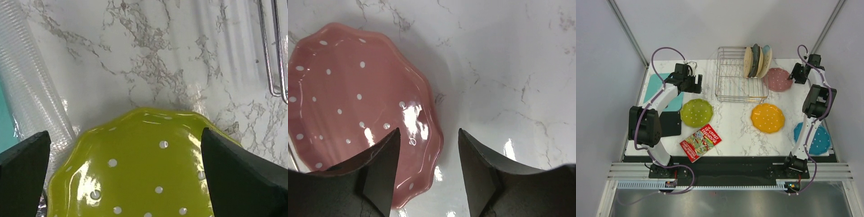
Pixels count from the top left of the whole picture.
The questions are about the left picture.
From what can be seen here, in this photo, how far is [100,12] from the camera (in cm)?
24.4

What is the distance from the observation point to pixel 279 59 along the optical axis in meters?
0.259

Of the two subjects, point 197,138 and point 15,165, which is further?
point 197,138

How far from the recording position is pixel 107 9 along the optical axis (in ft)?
0.803

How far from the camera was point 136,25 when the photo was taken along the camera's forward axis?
251 mm

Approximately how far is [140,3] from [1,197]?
205mm

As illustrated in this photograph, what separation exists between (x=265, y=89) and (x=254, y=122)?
3.3 centimetres

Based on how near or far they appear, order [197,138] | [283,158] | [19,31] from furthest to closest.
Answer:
[283,158] → [197,138] → [19,31]

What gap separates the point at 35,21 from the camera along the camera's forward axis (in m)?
0.239

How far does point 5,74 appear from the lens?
0.779ft

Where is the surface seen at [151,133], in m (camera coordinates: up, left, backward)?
(-0.022, -0.006, -0.255)

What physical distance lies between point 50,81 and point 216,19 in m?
0.161

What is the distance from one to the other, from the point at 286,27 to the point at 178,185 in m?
0.180

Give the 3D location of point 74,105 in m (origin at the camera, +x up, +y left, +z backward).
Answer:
(0.003, 0.063, -0.254)

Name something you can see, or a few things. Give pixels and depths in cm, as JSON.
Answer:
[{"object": "green plate", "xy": [137, 209], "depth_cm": 26.9}]

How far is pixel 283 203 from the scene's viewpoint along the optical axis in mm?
73

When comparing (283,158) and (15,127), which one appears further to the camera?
(283,158)

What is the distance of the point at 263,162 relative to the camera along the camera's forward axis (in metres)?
0.101
